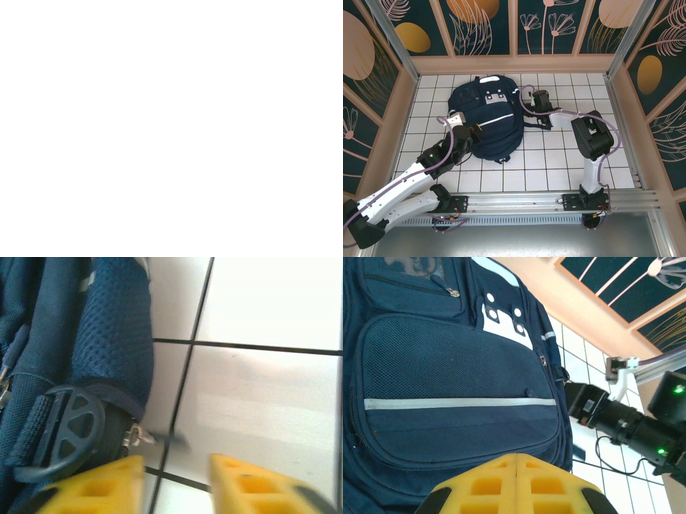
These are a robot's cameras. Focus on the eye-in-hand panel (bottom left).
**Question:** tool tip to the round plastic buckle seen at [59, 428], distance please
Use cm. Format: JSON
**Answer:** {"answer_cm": 5.0}

